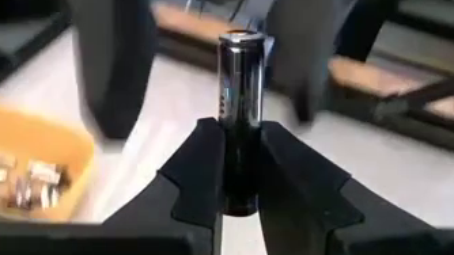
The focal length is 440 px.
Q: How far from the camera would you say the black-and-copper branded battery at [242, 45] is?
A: About 98 mm from the camera.
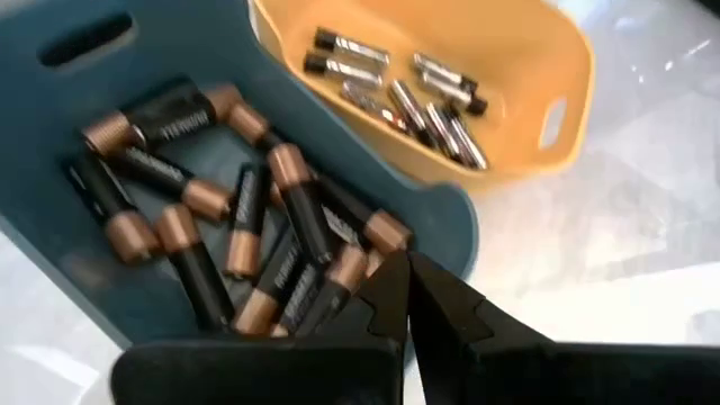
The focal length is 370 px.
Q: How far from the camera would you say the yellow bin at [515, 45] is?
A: About 208 mm from the camera.
